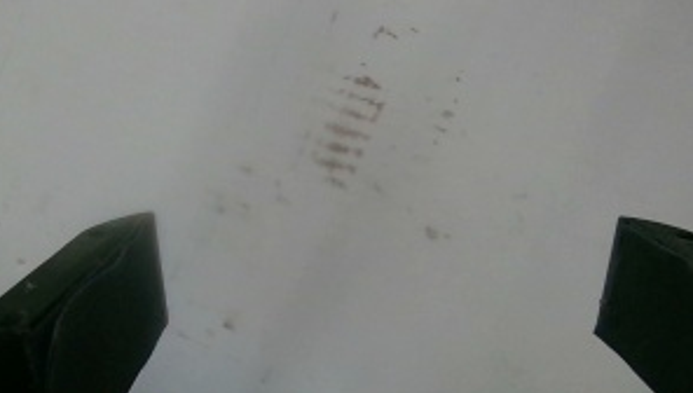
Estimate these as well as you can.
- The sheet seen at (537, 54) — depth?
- About 320 mm.
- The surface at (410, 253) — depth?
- About 321 mm.
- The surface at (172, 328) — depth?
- About 331 mm.
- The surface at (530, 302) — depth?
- About 314 mm.
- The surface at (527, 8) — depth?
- About 321 mm.
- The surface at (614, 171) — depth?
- About 313 mm.
